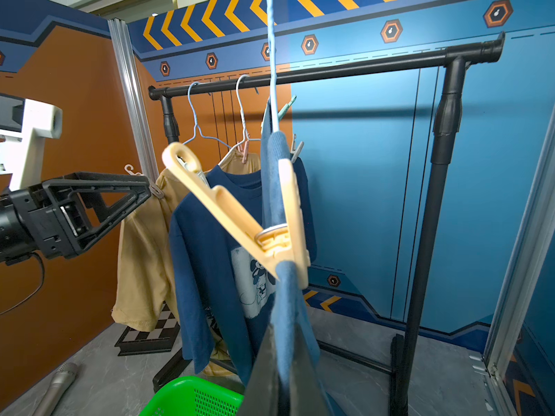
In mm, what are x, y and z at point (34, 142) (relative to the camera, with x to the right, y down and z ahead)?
(-240, -61, 237)

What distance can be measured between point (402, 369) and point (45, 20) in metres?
1.202

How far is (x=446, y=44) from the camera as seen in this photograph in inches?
19.52

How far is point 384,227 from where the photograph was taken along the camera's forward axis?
2.235 feet

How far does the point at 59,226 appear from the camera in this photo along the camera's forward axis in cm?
21.6

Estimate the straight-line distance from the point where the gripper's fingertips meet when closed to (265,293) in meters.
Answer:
0.527

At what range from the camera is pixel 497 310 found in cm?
62.3

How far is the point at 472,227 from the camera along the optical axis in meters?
0.590

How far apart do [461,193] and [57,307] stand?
3.876ft

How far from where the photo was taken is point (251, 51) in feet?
2.189

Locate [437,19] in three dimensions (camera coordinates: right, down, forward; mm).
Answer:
(350, -384, 488)

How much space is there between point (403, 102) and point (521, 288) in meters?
0.511

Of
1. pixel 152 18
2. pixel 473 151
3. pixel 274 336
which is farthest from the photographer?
pixel 152 18

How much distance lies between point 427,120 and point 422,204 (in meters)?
0.202

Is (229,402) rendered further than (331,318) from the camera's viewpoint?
No

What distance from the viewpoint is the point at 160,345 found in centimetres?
72.7

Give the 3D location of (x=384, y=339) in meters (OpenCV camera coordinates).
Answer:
(0.332, 0.377, 0.717)

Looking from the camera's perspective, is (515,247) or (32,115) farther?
(515,247)

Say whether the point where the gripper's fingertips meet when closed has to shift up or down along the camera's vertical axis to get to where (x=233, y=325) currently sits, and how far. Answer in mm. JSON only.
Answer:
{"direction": "down", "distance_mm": 181}

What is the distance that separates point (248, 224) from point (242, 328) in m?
0.490

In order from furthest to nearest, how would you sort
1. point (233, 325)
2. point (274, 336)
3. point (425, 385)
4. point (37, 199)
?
point (425, 385), point (233, 325), point (37, 199), point (274, 336)

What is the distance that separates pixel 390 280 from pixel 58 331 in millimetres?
1031

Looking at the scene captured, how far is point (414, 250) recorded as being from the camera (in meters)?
0.667

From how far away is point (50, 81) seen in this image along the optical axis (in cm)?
66.5

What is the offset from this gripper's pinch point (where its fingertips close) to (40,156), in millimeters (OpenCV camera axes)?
(-248, -98, 151)

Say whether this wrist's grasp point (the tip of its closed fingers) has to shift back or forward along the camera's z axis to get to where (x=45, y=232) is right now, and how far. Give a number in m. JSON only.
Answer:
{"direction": "forward", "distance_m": 0.122}
